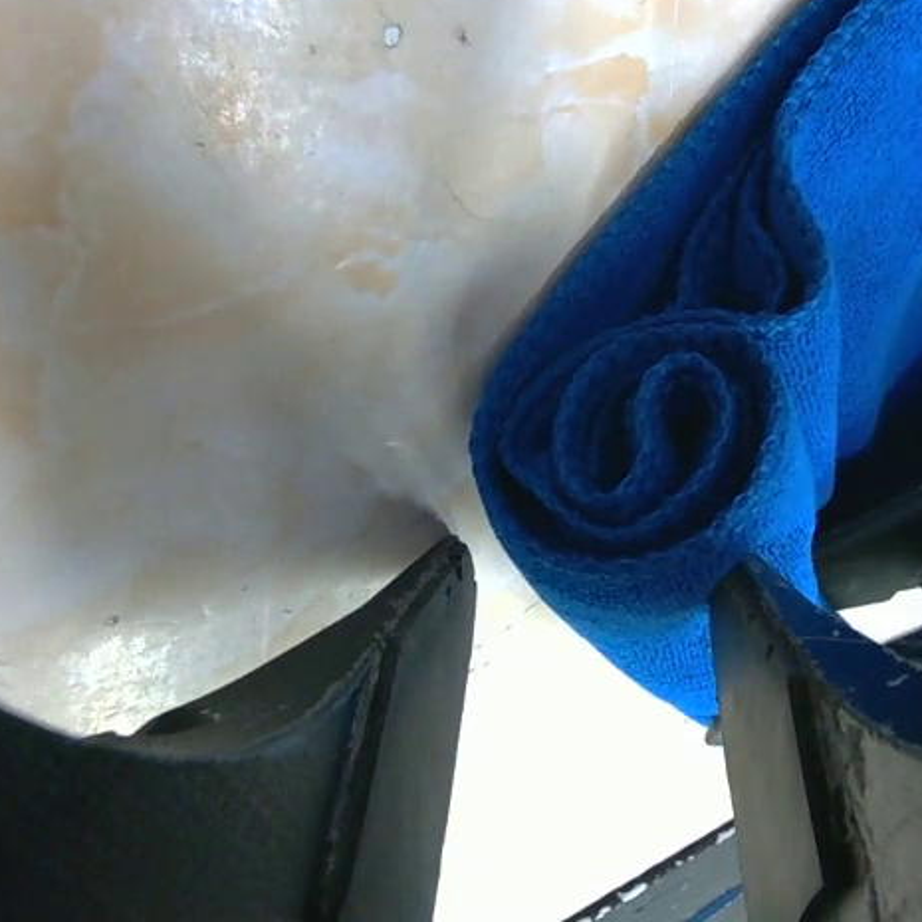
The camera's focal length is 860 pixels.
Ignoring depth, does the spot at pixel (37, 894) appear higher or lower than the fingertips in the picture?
lower
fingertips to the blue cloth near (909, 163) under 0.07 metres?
no
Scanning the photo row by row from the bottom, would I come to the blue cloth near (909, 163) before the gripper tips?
no
